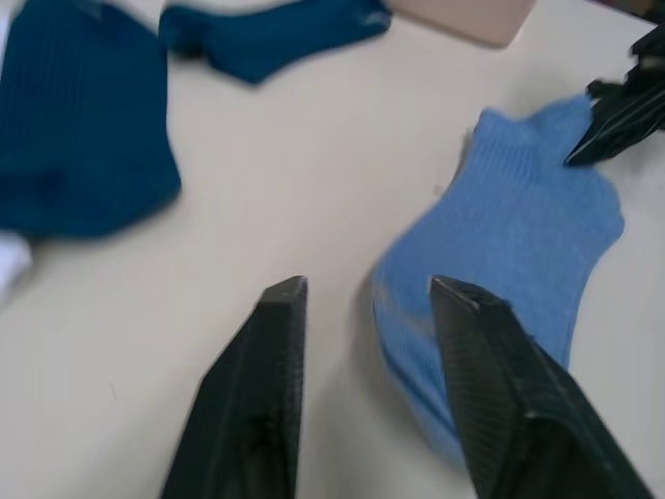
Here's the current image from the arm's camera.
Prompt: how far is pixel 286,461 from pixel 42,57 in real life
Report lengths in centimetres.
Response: 24.2cm.

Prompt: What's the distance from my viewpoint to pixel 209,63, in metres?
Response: 0.259m.

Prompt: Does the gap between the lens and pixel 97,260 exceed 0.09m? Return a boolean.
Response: True

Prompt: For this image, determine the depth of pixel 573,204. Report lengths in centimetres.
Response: 22.2cm.

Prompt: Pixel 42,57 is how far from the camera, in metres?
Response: 0.210m.

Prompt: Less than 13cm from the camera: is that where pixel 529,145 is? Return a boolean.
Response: False

